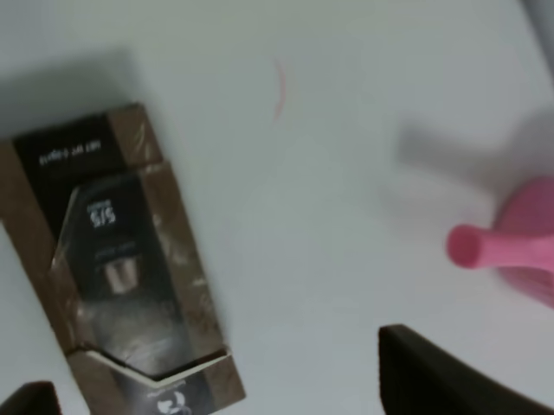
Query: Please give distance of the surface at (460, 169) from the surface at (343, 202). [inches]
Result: around 3 inches
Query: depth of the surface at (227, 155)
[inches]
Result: around 10 inches
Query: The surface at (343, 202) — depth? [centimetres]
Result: around 28 centimetres
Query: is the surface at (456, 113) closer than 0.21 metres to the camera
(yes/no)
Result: no
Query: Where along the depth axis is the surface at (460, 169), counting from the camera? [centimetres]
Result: around 30 centimetres
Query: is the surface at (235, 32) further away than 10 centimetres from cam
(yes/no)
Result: yes
